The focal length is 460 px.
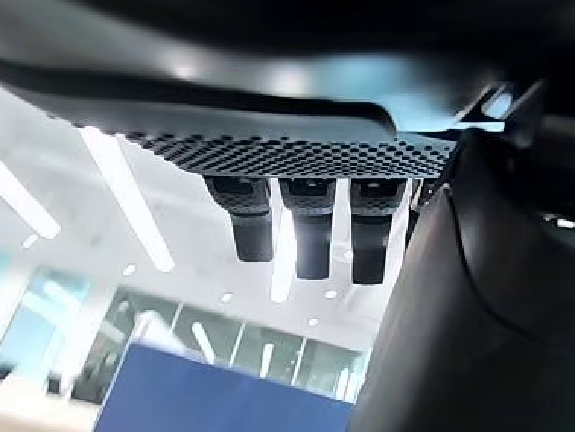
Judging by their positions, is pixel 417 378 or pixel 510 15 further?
pixel 417 378

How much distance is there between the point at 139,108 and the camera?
69mm

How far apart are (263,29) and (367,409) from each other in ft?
0.22

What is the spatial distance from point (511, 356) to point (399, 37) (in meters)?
0.04

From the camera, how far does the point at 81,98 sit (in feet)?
0.22

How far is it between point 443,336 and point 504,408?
0.01 metres

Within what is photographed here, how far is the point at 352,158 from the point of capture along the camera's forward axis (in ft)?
0.31

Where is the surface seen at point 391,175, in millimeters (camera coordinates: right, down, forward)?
(24, -9, 105)

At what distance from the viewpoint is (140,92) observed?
66 millimetres

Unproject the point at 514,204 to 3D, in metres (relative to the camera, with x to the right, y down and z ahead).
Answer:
(0.030, -0.002, 0.058)

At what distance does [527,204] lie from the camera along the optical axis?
0.06 meters

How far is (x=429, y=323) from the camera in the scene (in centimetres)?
7.0

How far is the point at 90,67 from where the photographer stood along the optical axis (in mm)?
64

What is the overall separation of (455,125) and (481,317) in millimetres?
28

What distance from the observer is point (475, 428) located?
6.6 centimetres

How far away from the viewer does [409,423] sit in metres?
0.07

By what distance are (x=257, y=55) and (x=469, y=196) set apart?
34mm

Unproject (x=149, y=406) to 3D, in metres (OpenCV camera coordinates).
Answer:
(-0.065, 0.091, 0.223)
